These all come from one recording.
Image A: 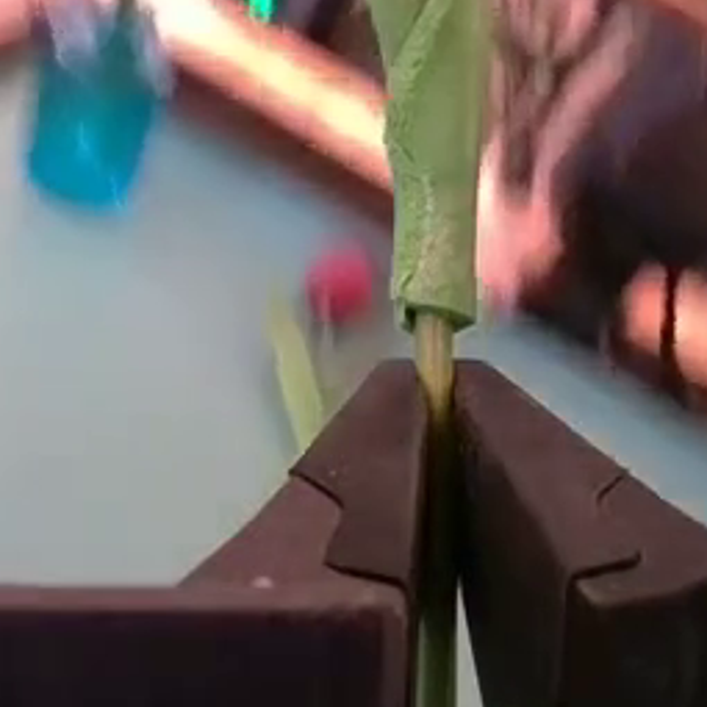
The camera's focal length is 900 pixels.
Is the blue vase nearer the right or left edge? left
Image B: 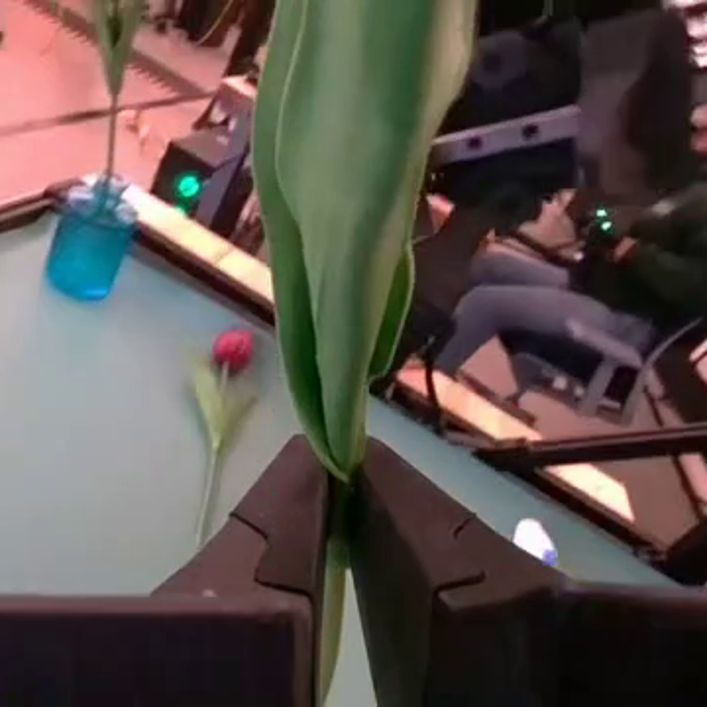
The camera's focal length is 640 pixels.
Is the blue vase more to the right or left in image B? left
